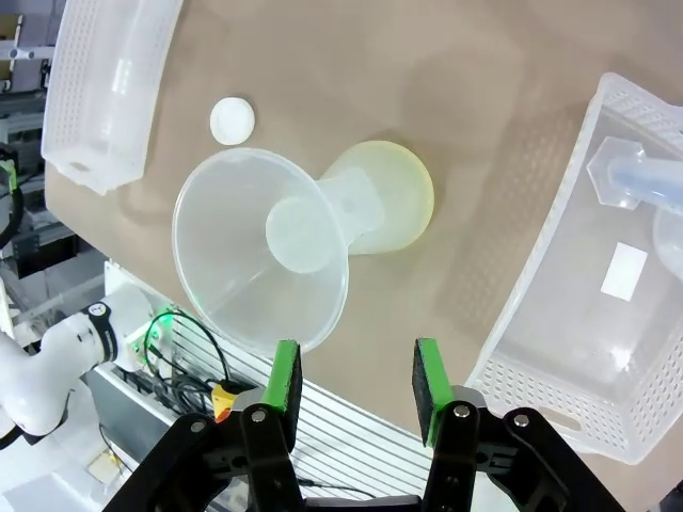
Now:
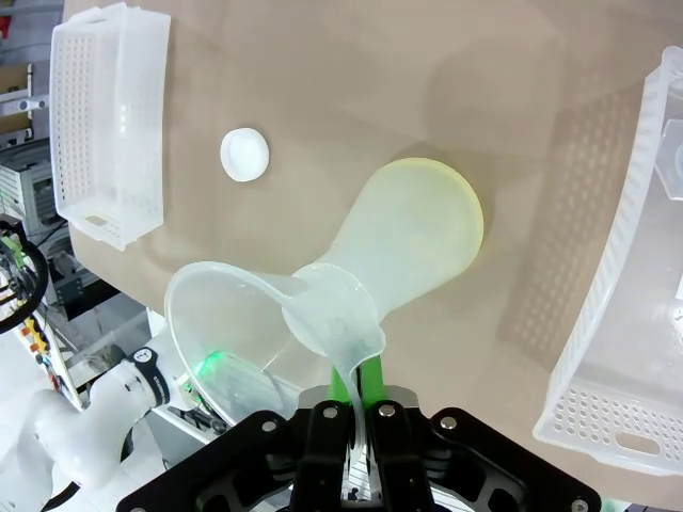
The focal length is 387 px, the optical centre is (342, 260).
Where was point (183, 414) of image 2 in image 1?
[125, 376]
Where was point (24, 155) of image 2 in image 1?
[1, 104]
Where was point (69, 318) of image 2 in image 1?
[20, 276]
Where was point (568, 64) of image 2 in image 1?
[524, 80]
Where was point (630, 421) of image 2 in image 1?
[553, 399]
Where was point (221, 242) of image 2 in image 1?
hidden
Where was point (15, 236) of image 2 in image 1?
[11, 161]
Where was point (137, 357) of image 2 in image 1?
[91, 310]
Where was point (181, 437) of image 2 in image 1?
[121, 401]
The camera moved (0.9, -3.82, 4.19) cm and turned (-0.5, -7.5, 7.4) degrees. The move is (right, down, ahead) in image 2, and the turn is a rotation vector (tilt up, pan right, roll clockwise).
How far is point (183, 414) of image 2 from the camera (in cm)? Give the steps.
In image 1: (125, 376)
Lens distortion: too large to triangulate
Depth ≈ 86.1 cm
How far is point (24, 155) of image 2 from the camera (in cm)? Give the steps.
In image 1: (1, 104)
Lens distortion: too large to triangulate
Depth ≈ 131.1 cm
